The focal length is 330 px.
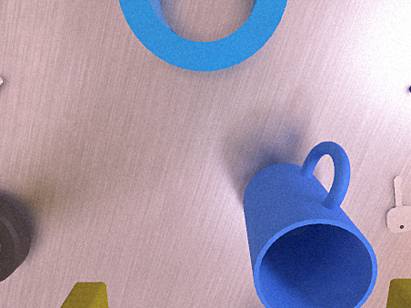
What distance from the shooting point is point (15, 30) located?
282 millimetres

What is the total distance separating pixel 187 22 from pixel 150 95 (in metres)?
0.067

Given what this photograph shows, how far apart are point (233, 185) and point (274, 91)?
9.3 cm

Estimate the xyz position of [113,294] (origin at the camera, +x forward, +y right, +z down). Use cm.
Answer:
(34.5, -9.3, 14.3)

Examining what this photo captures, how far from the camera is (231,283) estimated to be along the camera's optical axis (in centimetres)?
33.5

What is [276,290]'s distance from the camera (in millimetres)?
233

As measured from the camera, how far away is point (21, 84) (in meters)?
0.293

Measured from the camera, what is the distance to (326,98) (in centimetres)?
28.3

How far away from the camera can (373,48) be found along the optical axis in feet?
0.885

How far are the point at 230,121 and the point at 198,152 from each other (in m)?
0.041

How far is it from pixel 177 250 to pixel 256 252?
0.463ft

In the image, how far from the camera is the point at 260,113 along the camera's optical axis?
0.948 ft

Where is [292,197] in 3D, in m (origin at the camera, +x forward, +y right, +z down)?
(0.225, 0.060, 0.030)

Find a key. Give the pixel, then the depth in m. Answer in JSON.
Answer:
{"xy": [399, 212], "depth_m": 0.303}

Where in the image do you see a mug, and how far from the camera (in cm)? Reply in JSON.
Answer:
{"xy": [308, 255], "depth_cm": 27.6}

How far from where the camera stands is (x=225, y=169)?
30.4 centimetres
